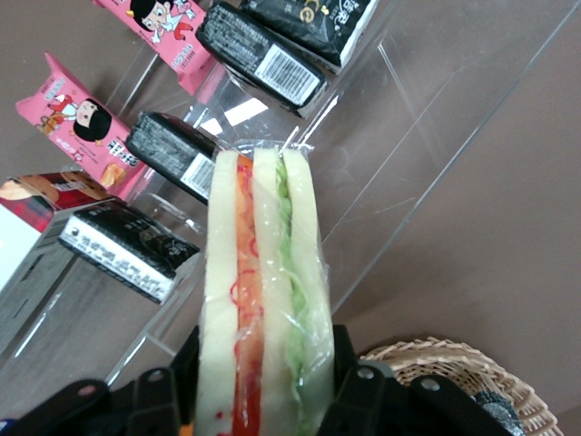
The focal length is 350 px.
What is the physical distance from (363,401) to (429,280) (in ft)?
0.93

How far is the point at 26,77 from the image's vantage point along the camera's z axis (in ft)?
1.09

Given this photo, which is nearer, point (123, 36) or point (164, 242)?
point (164, 242)

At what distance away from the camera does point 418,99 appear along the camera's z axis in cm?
32.2

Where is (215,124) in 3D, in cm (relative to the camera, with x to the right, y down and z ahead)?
(-7.4, -8.8, 32.9)

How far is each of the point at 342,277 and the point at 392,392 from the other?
0.822 feet

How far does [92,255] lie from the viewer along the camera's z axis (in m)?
0.21

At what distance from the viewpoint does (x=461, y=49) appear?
314mm

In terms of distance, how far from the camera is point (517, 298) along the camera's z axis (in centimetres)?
34.7

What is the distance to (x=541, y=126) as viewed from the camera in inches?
12.66

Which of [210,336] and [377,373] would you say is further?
[210,336]

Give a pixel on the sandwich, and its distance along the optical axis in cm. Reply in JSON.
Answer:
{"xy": [263, 272], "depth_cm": 14.1}

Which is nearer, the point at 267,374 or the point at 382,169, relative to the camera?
the point at 267,374

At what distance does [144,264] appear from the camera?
0.690 ft

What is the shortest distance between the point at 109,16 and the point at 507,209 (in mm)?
417

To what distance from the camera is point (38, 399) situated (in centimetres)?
38.4

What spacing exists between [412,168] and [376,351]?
18.5 cm

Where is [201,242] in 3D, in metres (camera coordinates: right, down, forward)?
(-0.092, 0.024, 0.350)
